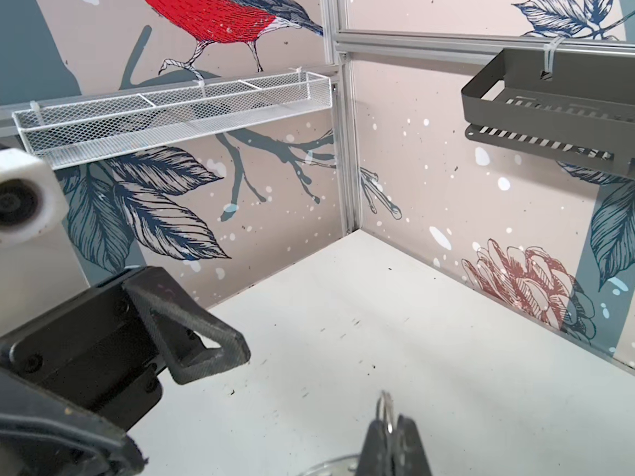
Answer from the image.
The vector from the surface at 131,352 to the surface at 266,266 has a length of 664 millimeters.
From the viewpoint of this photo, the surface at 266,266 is 898 millimeters away.
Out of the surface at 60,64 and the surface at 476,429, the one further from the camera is the surface at 60,64.
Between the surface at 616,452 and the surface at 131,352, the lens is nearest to the surface at 131,352.
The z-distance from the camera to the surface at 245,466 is 499 millimeters.
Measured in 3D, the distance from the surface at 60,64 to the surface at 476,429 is 735 millimeters.
